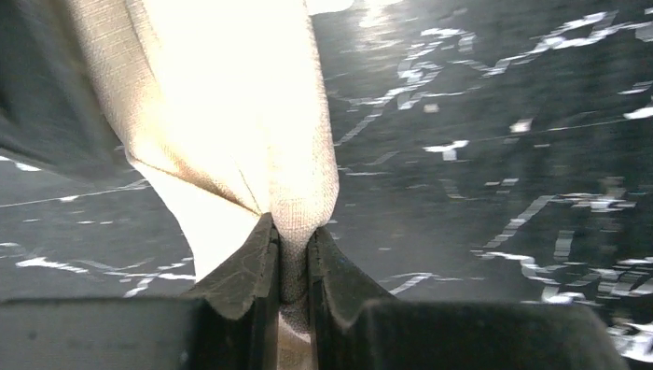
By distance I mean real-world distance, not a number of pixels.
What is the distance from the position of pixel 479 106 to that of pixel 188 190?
12.6cm

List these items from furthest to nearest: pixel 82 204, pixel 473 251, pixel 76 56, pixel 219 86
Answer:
pixel 473 251, pixel 82 204, pixel 219 86, pixel 76 56

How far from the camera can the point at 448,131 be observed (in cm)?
17.9

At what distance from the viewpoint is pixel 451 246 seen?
0.198m

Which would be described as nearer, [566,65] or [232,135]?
[232,135]

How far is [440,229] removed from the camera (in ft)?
0.638

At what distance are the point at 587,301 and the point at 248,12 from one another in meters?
0.220

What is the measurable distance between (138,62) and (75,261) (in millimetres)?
100

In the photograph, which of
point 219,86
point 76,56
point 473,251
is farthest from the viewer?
point 473,251

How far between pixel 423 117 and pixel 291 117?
0.080 meters

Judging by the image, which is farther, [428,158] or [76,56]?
[428,158]

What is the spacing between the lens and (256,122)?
12.6 centimetres

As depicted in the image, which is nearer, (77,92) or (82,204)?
(77,92)

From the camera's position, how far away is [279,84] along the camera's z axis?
0.118 m

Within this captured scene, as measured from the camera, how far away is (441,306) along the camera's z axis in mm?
34

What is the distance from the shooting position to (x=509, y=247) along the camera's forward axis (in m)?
0.203

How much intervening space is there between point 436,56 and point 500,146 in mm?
51

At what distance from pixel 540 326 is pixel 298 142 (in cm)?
8.8

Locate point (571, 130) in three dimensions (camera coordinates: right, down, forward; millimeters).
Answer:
(110, -25, 187)

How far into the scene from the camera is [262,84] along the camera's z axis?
12.2 centimetres

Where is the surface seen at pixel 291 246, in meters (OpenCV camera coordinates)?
(-0.010, 0.018, 0.118)

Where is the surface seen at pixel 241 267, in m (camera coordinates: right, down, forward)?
(-0.020, 0.019, 0.094)

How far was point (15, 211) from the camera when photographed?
0.164 m
